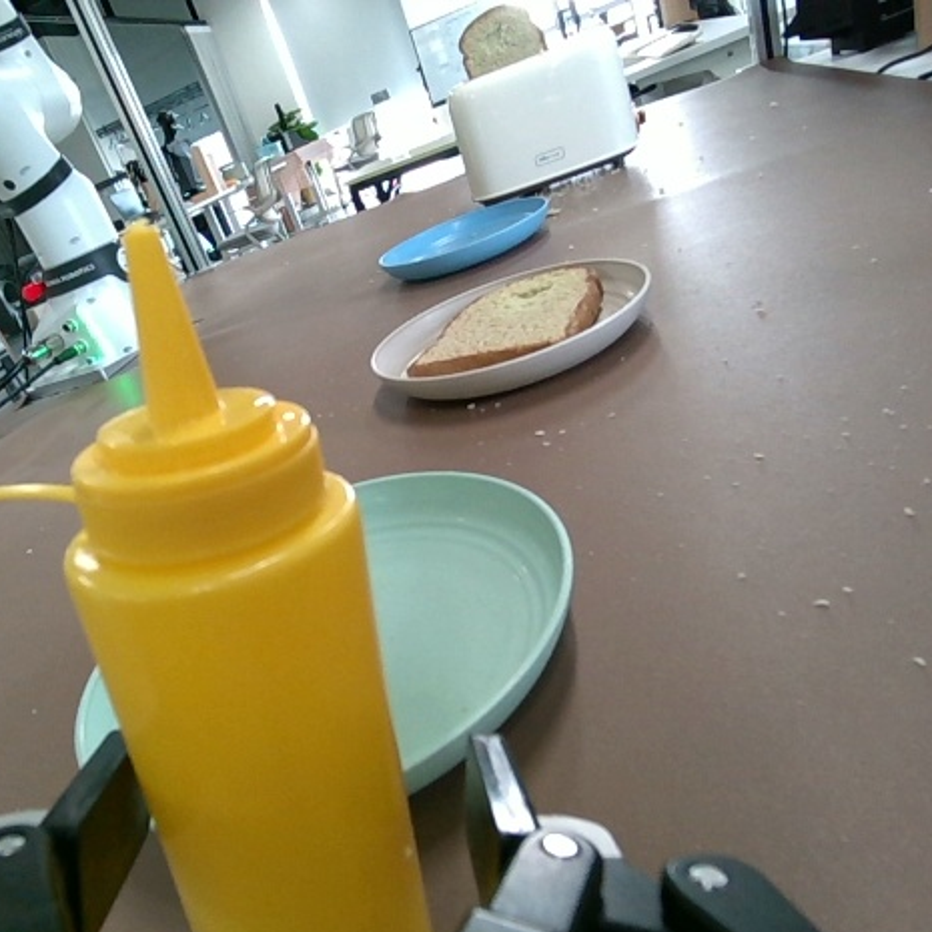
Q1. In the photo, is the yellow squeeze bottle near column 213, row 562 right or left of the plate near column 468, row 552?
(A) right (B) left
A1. (B)

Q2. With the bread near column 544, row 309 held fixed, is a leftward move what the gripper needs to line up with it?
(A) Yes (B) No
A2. (B)

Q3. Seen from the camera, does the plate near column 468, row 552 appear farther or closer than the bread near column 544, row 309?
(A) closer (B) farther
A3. (A)

